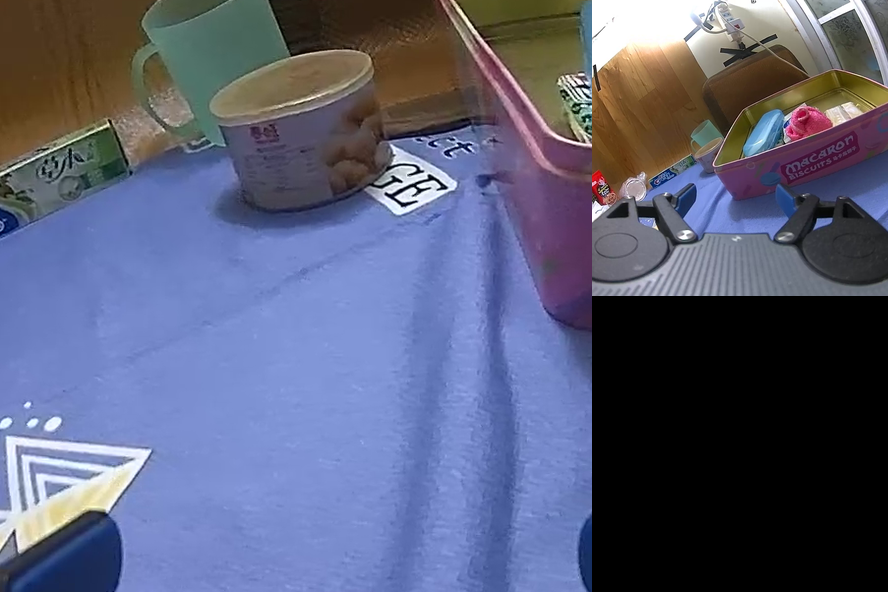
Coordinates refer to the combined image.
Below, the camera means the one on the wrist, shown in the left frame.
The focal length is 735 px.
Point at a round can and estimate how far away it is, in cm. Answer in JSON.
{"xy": [304, 129], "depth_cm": 33.0}
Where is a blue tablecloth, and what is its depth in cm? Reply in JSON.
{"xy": [343, 379], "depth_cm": 25.2}
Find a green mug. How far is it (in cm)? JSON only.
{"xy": [212, 50], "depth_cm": 41.1}
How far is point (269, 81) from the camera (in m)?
0.364
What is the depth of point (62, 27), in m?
0.459
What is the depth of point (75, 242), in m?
0.396
